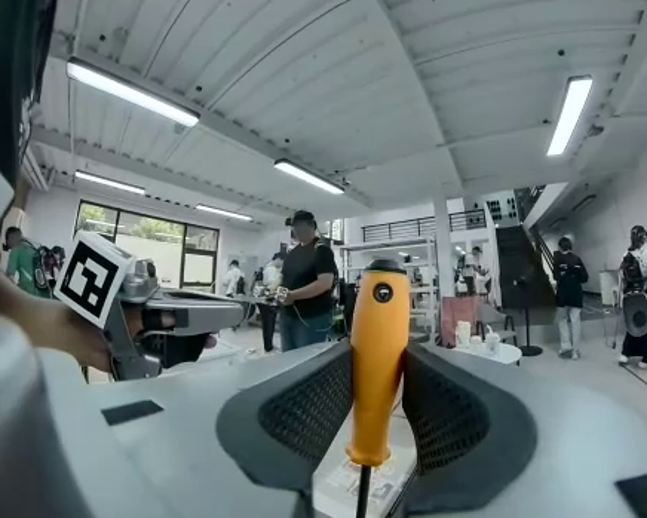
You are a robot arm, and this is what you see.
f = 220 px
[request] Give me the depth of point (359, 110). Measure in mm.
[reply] From the viewpoint of this photo, point (359, 110) is 2026 millimeters away.
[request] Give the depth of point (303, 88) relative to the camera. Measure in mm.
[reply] The camera is separated from point (303, 88) by 1793 millimeters.
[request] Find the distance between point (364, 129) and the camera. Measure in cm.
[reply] From where the picture was taken, point (364, 129) is about 233.9 centimeters away.
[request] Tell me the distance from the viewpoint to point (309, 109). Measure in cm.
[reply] The distance from the camera to point (309, 109) is 207.8 centimeters.
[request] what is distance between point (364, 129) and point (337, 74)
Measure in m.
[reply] Point (364, 129) and point (337, 74) are 0.838 meters apart.
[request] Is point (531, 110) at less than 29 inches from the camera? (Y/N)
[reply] N
